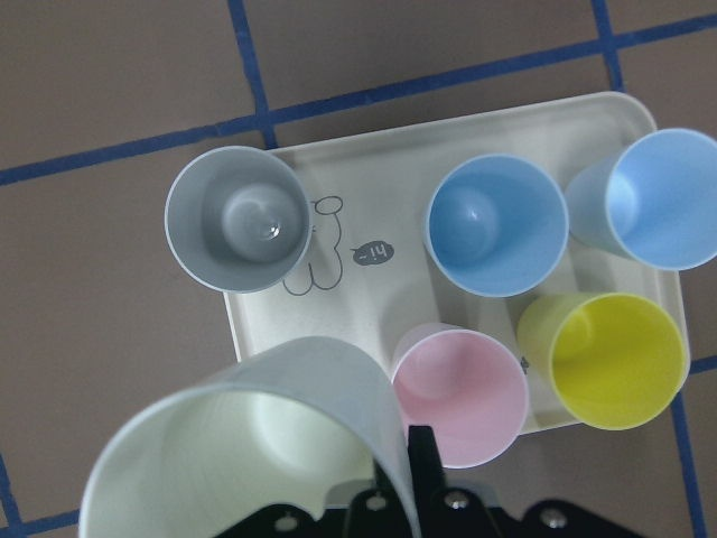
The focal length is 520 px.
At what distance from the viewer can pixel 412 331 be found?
0.333 m

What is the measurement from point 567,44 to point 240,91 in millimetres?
209

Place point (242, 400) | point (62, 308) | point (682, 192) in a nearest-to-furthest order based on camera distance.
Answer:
point (242, 400), point (682, 192), point (62, 308)

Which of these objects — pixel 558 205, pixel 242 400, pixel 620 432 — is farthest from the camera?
pixel 620 432

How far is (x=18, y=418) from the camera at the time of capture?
0.331 metres

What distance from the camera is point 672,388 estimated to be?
0.281 m

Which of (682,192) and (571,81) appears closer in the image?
(682,192)

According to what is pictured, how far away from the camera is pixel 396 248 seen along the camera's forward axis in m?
0.336

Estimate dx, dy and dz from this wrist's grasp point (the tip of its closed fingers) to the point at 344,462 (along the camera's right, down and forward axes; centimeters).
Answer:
(-1.9, 1.5, 3.6)

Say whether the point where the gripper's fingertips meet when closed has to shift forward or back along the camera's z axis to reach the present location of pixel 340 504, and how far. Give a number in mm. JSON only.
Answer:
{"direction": "back", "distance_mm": 39}

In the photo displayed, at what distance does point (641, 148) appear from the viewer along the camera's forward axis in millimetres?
286

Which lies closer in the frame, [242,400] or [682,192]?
[242,400]

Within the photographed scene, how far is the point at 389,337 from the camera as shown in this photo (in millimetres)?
341

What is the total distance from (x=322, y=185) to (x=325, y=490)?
0.193 m

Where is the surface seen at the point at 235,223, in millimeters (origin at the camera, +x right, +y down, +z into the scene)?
(-79, -28, 320)

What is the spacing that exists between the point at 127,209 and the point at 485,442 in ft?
0.833

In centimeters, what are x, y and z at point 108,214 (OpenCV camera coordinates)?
(-16.0, -3.4, 32.5)

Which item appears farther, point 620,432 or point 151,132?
point 620,432

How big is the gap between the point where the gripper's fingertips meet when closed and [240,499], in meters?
0.057

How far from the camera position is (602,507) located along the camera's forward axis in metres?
0.355

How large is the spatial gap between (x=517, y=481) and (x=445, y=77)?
26.9cm

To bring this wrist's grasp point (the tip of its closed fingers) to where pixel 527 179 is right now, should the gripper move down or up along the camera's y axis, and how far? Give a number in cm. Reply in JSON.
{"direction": "up", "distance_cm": 10.6}

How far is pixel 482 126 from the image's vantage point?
1.075ft

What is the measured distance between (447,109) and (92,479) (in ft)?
0.913

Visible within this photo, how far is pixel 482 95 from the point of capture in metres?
0.328

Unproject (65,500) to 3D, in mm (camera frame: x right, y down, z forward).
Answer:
(-194, 151, 336)

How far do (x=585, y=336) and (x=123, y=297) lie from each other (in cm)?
29.4
